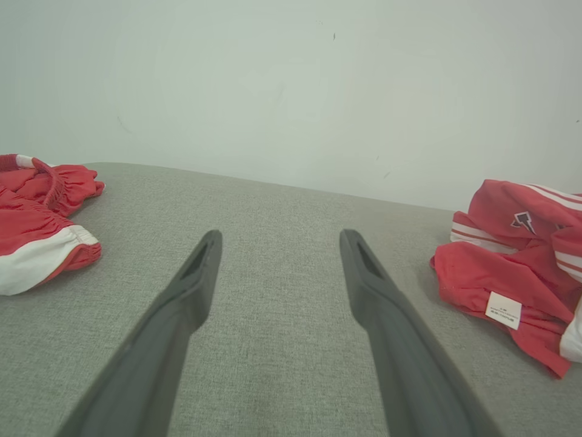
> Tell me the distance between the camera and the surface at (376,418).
~18.2 centimeters
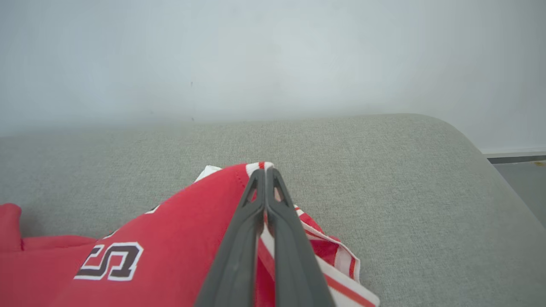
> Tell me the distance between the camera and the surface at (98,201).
~24.3 centimeters
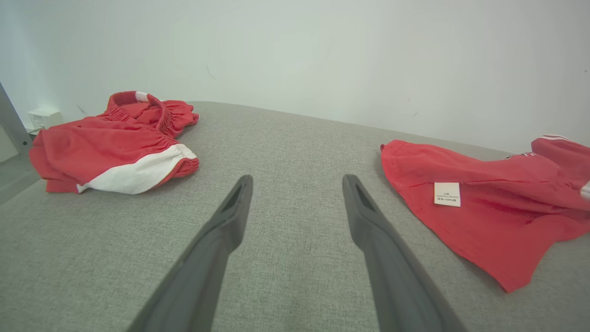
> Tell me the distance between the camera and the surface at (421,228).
~22.7 centimeters
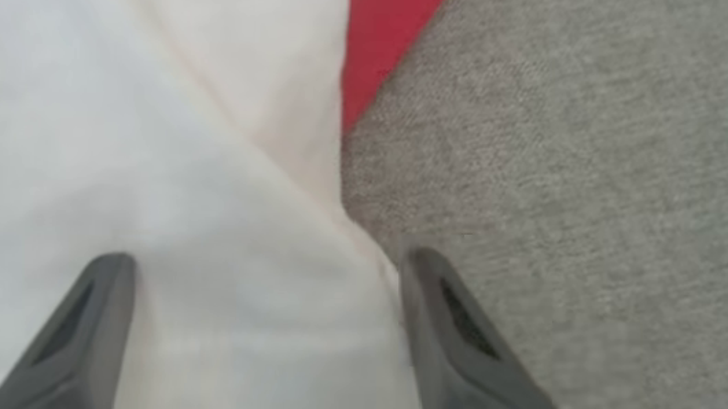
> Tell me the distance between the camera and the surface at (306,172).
~10.3 centimeters
